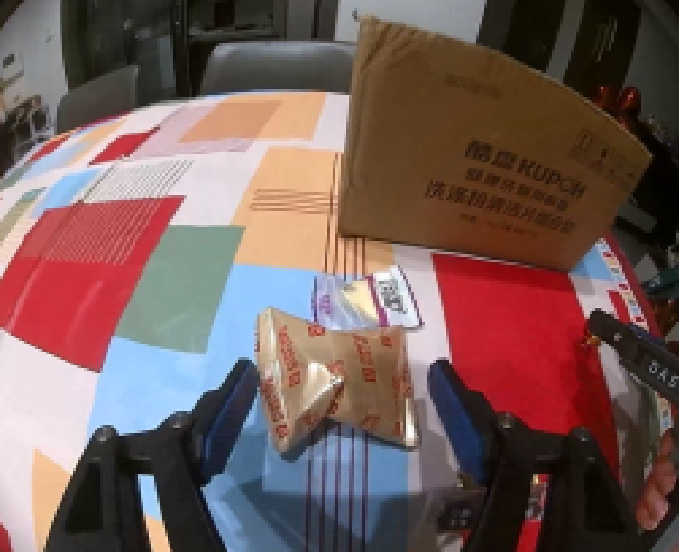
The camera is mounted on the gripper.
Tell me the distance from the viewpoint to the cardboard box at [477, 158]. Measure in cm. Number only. 14.7
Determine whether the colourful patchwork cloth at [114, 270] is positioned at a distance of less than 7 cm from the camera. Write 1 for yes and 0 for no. 0
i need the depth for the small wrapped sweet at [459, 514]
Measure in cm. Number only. 9.2
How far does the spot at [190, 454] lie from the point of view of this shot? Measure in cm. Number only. 5.9
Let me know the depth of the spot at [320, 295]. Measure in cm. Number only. 17.3
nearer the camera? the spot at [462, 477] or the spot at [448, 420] spot at [448, 420]
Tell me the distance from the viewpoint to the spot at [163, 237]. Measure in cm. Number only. 20.1
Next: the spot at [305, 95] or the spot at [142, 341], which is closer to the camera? spot at [142, 341]
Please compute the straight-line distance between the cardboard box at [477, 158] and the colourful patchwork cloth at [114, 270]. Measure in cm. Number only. 27.0
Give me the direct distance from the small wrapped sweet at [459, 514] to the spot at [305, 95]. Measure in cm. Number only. 57.7
